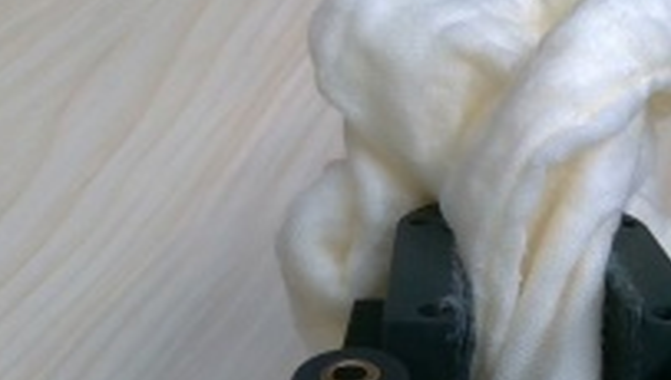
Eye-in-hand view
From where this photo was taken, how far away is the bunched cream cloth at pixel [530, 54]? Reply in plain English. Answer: The bunched cream cloth at pixel [530, 54] has a depth from the camera of 0.095 m.
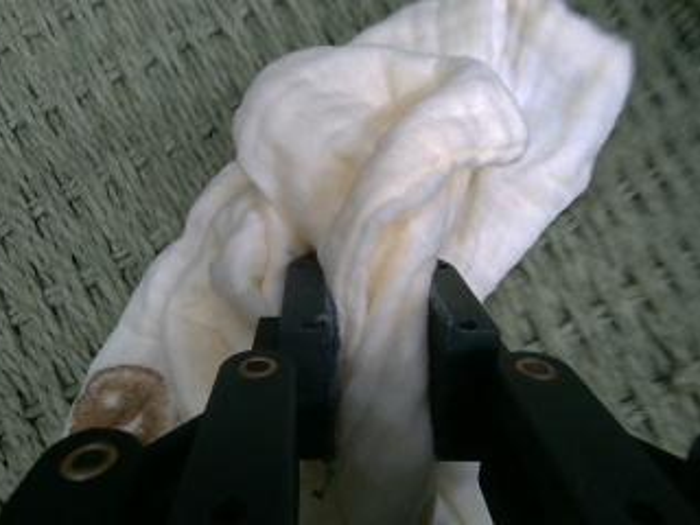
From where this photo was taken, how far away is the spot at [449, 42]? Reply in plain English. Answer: The spot at [449, 42] has a depth from the camera of 0.104 m.
